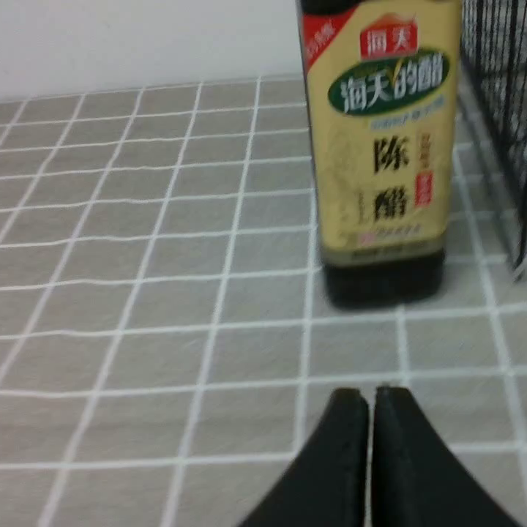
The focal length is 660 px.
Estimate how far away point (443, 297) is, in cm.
35.5
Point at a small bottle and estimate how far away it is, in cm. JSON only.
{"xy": [378, 42], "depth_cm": 25.4}
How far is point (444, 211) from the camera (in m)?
0.312
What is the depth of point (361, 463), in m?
0.089
